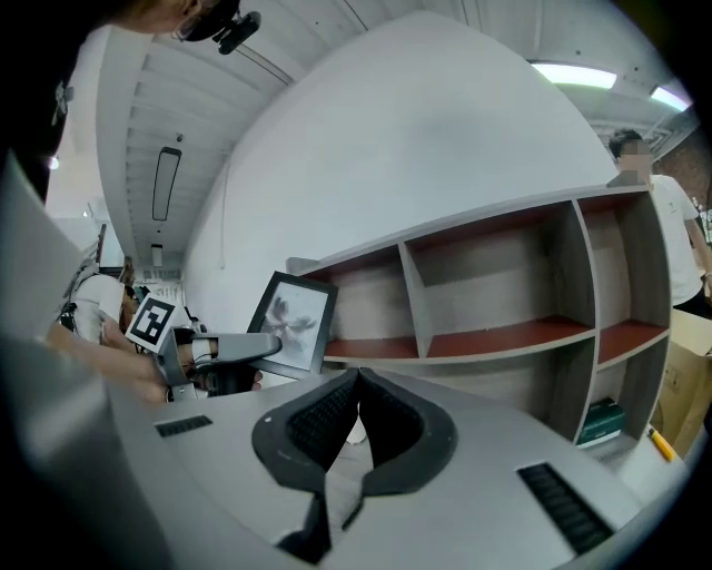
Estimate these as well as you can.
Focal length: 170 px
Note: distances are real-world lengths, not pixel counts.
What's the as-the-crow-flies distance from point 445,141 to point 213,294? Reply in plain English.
Straight line: 1.851 m.

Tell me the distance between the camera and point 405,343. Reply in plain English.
About 0.366 m.

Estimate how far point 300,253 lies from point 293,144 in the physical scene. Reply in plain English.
0.585 m

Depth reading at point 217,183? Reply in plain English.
The depth is 1.349 m.

